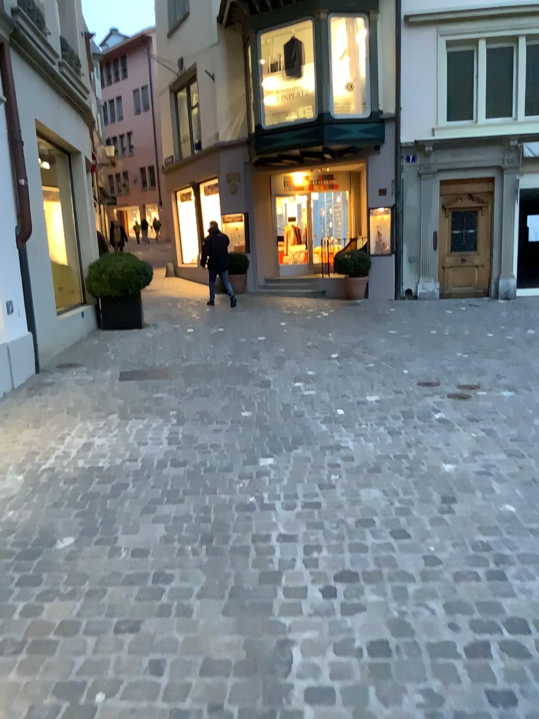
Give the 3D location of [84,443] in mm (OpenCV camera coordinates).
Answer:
(-1192, 597, 3855)

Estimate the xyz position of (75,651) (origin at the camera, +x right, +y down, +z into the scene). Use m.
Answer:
(-0.62, 0.96, 1.91)

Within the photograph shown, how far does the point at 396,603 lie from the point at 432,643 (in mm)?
221

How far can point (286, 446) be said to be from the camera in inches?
147

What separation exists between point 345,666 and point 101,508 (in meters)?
1.53

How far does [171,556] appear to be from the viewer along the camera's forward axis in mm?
2473

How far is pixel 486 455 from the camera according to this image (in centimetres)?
353

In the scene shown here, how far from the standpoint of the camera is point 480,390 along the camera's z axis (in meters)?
4.92

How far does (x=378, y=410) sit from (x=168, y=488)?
1935mm

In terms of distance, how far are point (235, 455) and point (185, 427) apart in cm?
66

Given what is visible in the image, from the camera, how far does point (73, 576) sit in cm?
234

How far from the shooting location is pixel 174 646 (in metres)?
1.93

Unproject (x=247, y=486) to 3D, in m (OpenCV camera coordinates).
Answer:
(-0.11, 0.71, 3.16)

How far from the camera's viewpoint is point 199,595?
2.20 meters

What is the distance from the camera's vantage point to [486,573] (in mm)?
2293

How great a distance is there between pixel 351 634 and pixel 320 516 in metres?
0.84

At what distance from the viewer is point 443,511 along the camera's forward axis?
9.22 ft

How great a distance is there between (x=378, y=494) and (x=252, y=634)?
1.22m
